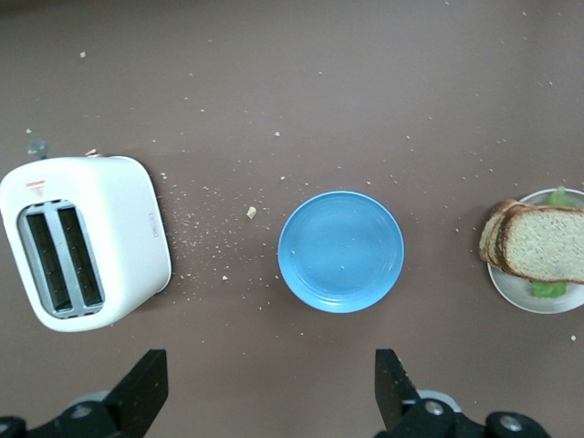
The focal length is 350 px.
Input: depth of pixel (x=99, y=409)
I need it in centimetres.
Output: Depth: 10.5 centimetres.
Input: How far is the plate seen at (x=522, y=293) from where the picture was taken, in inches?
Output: I'd estimate 22.3 inches.
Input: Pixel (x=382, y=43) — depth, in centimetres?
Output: Roughly 52.7 centimetres.
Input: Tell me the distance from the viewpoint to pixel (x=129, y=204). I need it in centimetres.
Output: Roughly 48.6 centimetres from the viewpoint.
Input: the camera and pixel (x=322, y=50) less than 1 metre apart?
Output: Yes.
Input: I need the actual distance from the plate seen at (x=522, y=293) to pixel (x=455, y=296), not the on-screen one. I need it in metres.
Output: roughly 0.102 metres
